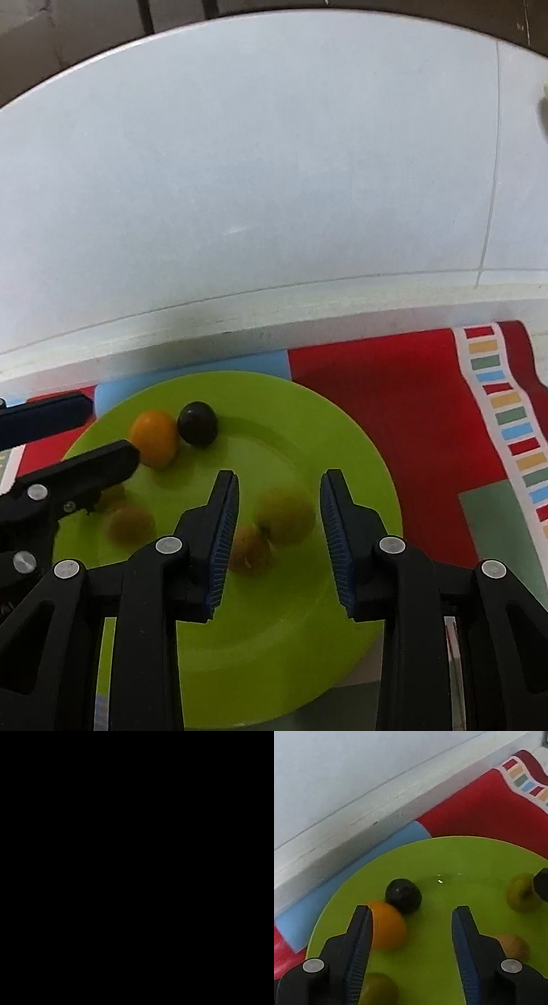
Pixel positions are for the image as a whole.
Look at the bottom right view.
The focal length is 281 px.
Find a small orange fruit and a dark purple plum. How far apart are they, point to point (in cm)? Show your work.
Small orange fruit: pixel (388, 926), depth ≈ 18.3 cm
Dark purple plum: pixel (403, 894), depth ≈ 19.9 cm
Difference in the image plane ≈ 2.1 cm
Depth difference = 19.9 − 18.3 = 1.6 cm
Distance = √(difference in the image plane² + depth difference²) = √(2.1² + 1.6²) = 2.6 cm
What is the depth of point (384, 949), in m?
0.184
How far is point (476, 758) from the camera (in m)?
0.296
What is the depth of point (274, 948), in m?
0.188
